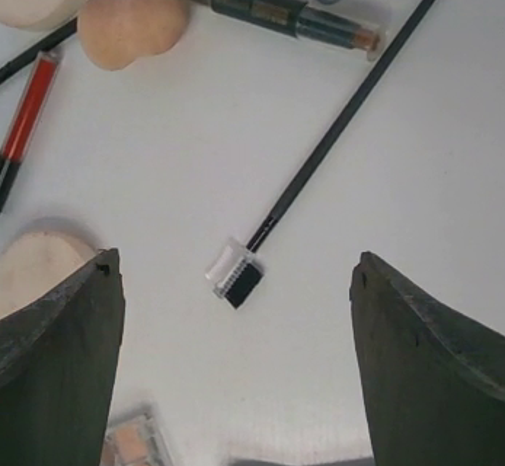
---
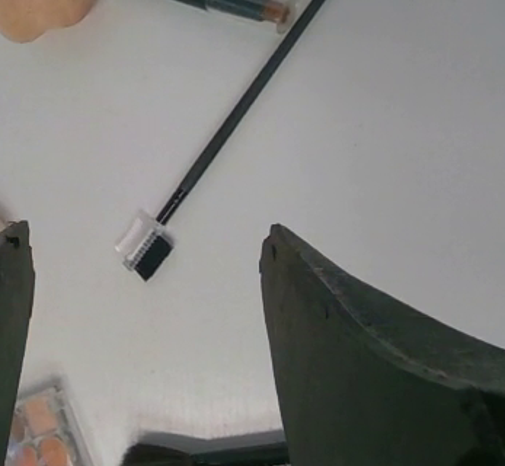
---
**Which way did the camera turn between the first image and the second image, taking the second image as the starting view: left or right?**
left

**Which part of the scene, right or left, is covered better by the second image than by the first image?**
right

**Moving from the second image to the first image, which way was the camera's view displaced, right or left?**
left

